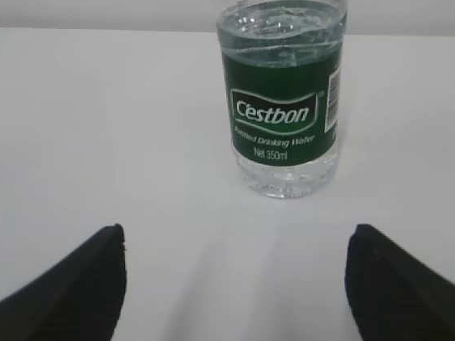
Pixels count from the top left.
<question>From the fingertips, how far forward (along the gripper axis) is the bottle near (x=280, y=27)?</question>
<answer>roughly 7.2 cm</answer>
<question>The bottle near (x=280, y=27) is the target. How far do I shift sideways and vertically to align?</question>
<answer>right 2.1 cm, up 5.4 cm</answer>
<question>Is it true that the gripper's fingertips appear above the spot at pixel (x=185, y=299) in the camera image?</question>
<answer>yes</answer>
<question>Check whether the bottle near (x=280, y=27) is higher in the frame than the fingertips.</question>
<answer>yes</answer>
